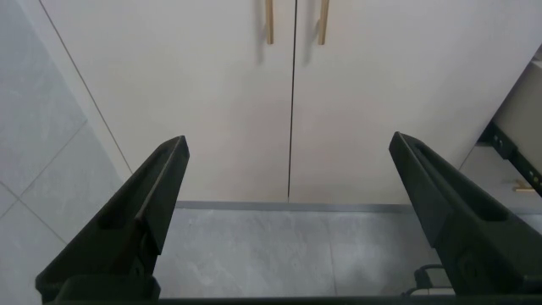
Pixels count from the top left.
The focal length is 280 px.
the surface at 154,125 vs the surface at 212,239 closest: The surface at 154,125.
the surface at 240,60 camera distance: 459 mm.
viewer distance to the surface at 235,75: 478 mm.
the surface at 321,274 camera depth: 724 mm.
